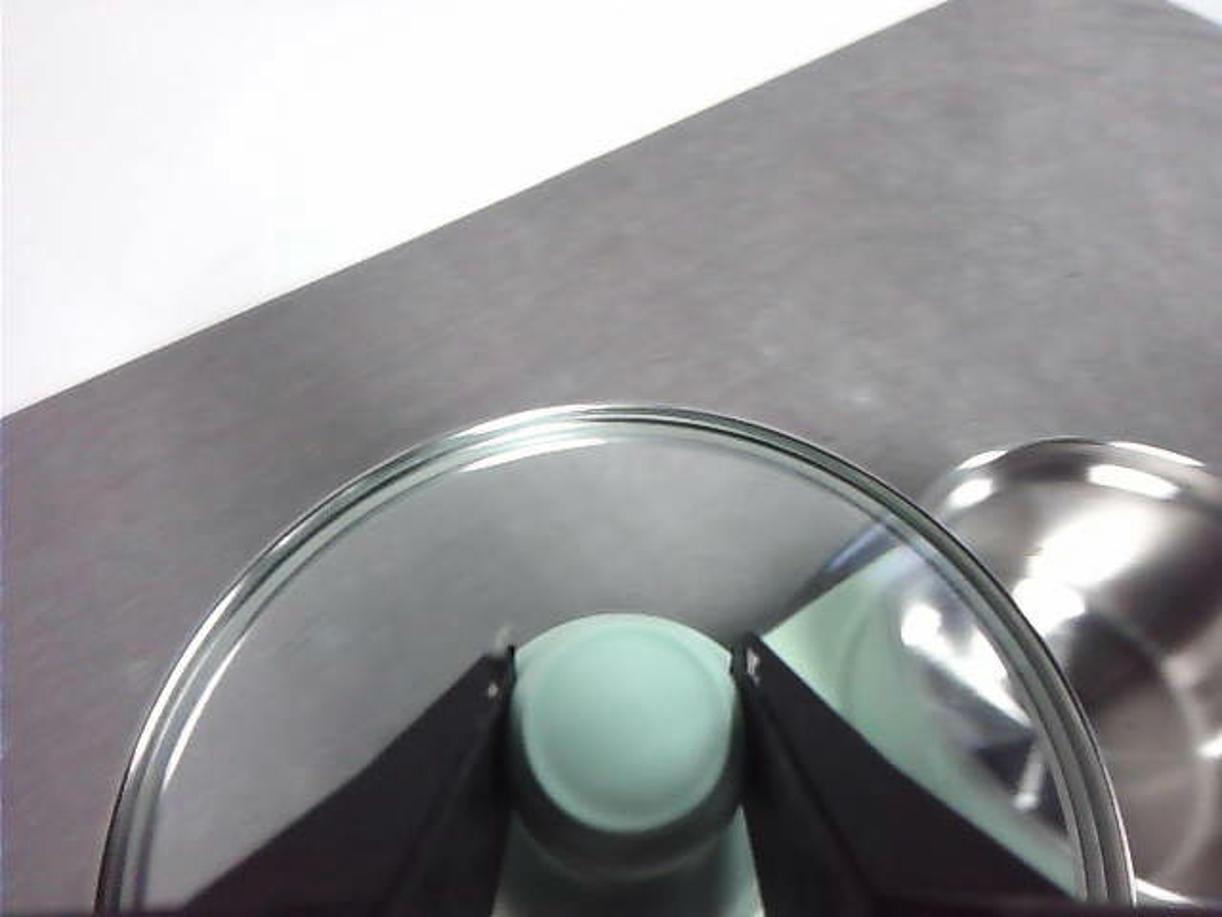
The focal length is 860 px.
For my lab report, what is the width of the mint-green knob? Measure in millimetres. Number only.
27
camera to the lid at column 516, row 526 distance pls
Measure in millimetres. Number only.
167
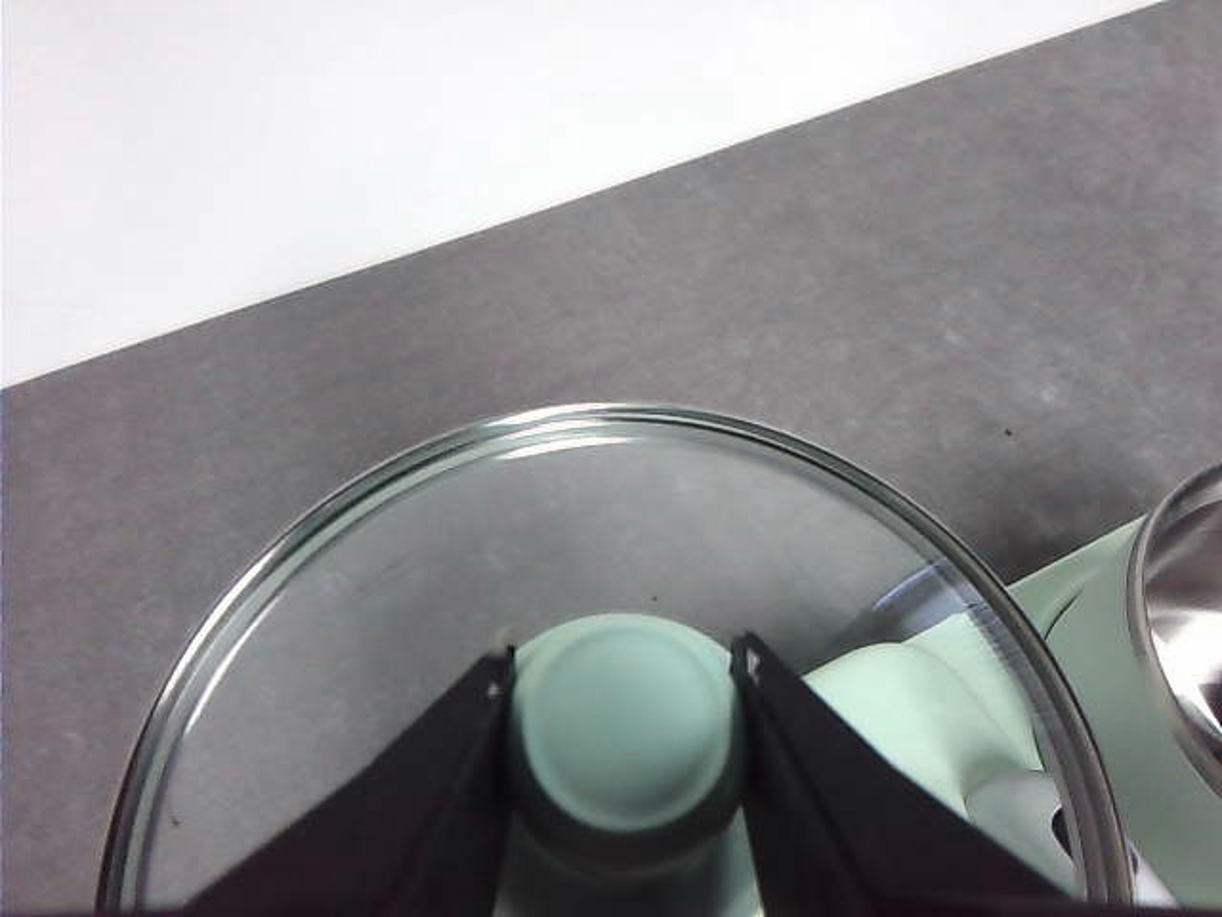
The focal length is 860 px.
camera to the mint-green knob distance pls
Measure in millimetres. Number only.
103
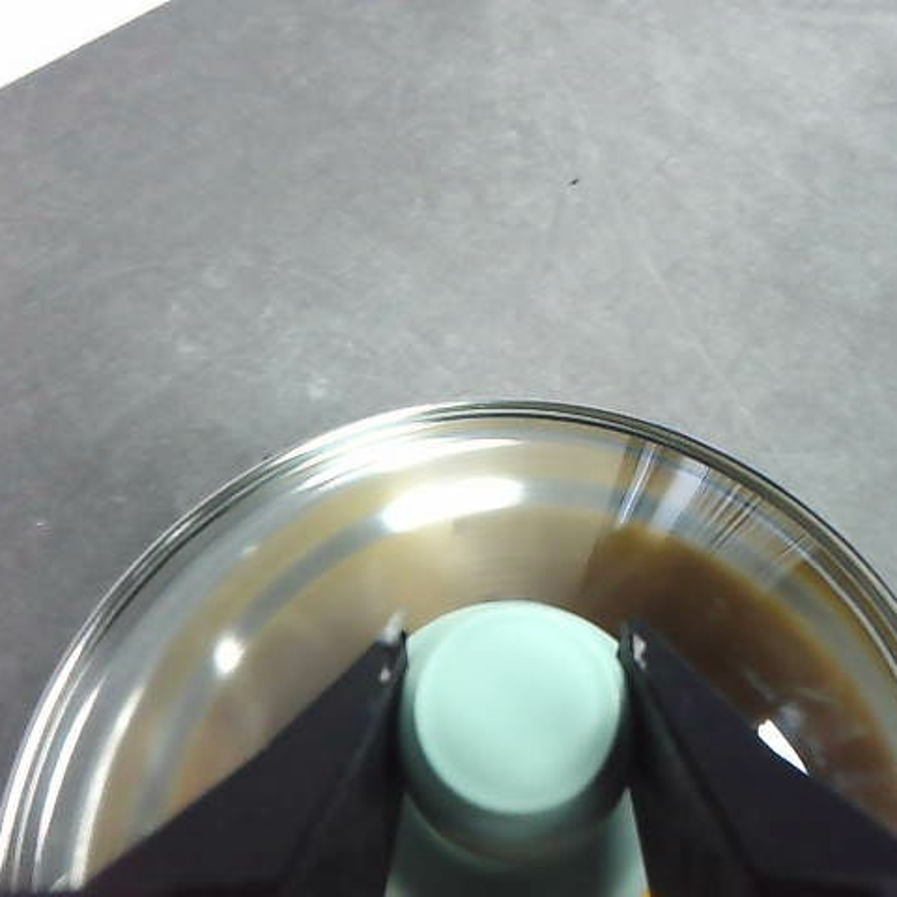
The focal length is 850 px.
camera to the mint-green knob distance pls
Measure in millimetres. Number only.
105
